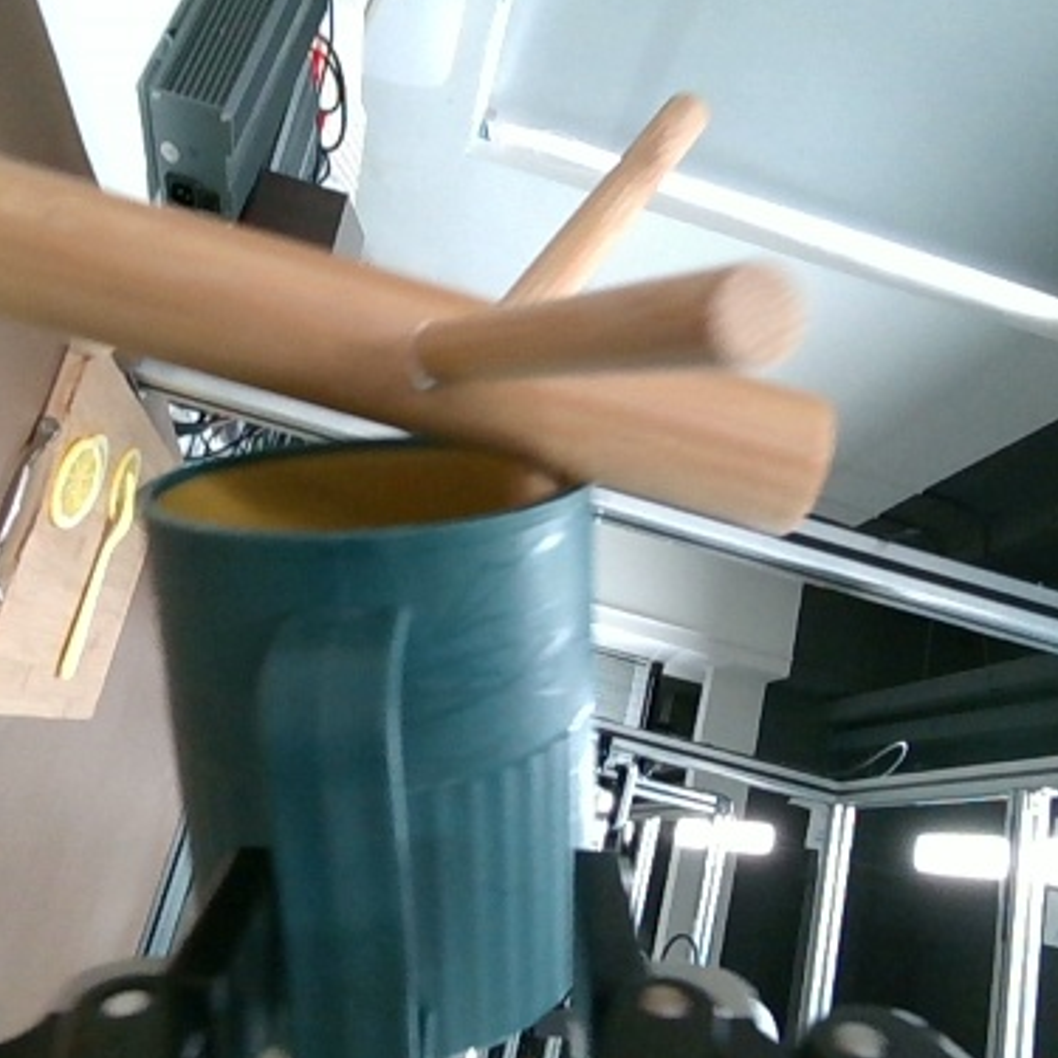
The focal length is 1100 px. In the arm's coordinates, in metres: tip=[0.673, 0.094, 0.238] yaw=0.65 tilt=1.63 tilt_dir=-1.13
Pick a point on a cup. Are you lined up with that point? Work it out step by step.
Cup: pixel (371, 605)
Where the gripper would land, going straight down: (428, 905)
Gap right in the picture: about 0.045 m, ignoring height (the point only appears left of the landing spot because of the viewpoint)
Gap up in the picture: about -0.002 m
Picture right, in the arm's axes = (cos(yaw), sin(yaw)) = (cos(0.65), sin(0.65)) = (0.796, 0.605)
Picture up, in the arm's axes = (-sin(yaw), cos(yaw)) = (-0.605, 0.796)
Move = gap right * picture right + gap up * picture up = 0.045 * (0.796, 0.605) + (-0.002) * (-0.605, 0.796) = (0.037, 0.026) m
Target = tip + move = (0.673, 0.094) + (0.037, 0.026) = (0.710, 0.120) m
Length of the move = sqrt(0.037^2 + 0.026^2) = 0.045 m
Lined up (within 0.02 m)? 0.045 >= 0.02, so no
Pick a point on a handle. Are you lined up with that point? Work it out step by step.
Handle: pixel (328, 689)
Where the gripper would land, going straight down: (428, 905)
Gap right in the picture: about 0.037 m, ignoring height (the point only appears left of the landing spot because of the viewpoint)
Gap up in the picture: about 0.011 m
Picture right, in the arm's axes = (cos(yaw), sin(yaw)) = (cos(0.65), sin(0.65)) = (0.796, 0.605)
Picture up, in the arm's axes = (-sin(yaw), cos(yaw)) = (-0.605, 0.796)
Move = gap right * picture right + gap up * picture up = 0.037 * (0.796, 0.605) + 0.011 * (-0.605, 0.796) = (0.023, 0.031) m
Target = tip + move = (0.673, 0.094) + (0.023, 0.031) = (0.696, 0.125) m
Length of the move = sqrt(0.023^2 + 0.031^2) = 0.039 m
Lined up (within 0.02 m)? 0.039 >= 0.02, so no
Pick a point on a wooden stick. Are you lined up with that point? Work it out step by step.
Wooden stick: pixel (610, 210)
Where the gripper would land, going straight down: (428, 905)
Gap right in the picture: about 0.102 m
Gap up in the picture: about -0.075 m, ignoring height (the point only appears above the landing spot because of the viewpoint)
Picture right, in the arm's axes = (cos(yaw), sin(yaw)) = (cos(0.65), sin(0.65)) = (0.796, 0.605)
Picture up, in the arm's axes = (-sin(yaw), cos(yaw)) = (-0.605, 0.796)
Move = gap right * picture right + gap up * picture up = 0.102 * (0.796, 0.605) + (-0.075) * (-0.605, 0.796) = (0.127, 0.002) m
Target = tip + move = (0.673, 0.094) + (0.127, 0.002) = (0.800, 0.096) m
Length of the move = sqrt(0.127^2 + 0.002^2) = 0.127 m
Lined up (within 0.02 m)? 0.127 >= 0.02, so no
